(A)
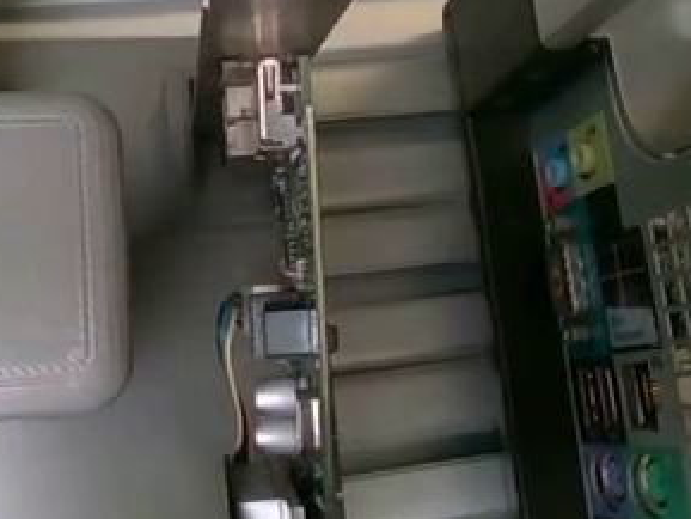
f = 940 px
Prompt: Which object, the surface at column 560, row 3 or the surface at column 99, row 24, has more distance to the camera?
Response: My answer is the surface at column 99, row 24.

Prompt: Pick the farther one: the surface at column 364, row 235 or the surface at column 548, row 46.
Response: Looks like the surface at column 364, row 235.

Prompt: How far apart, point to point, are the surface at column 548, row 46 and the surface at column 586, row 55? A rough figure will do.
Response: Roughly 8 millimeters in a straight line.

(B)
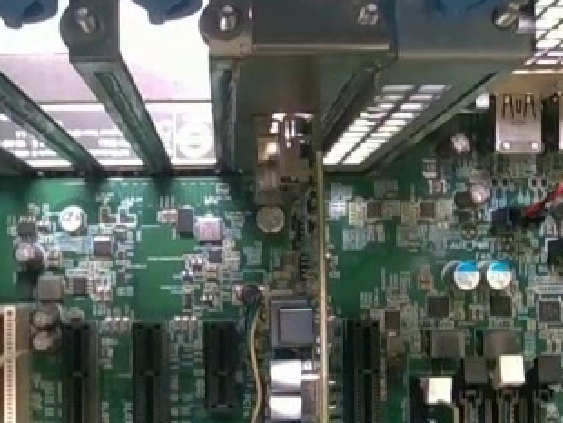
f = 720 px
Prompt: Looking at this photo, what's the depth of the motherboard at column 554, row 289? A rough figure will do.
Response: Somewhere near 218 millimeters.

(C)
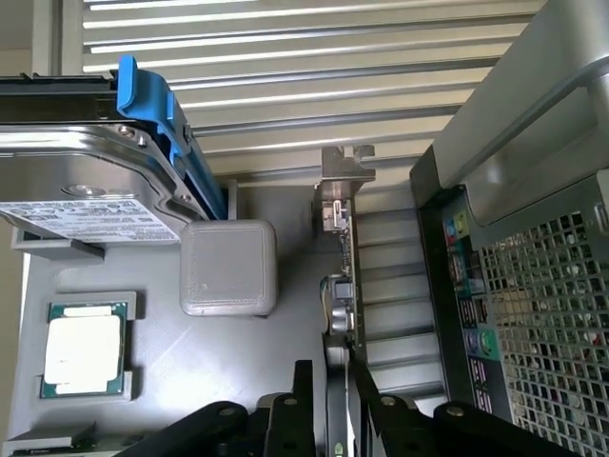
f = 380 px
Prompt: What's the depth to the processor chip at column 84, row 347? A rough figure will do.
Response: It's roughly 219 millimeters from the lens.

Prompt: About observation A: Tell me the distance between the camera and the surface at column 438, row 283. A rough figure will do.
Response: 242 millimeters or so.

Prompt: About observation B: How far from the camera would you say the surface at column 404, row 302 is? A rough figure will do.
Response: Somewhere near 214 millimeters.

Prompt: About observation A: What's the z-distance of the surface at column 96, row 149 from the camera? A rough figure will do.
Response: I'd say 80 millimeters.

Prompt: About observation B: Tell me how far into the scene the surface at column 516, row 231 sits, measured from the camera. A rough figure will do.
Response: 219 millimeters from the camera.

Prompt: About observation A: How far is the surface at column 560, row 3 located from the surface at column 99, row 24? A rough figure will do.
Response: Approximately 112 millimeters.

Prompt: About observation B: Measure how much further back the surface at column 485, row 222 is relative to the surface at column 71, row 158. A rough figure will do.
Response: Just about 29 millimeters.

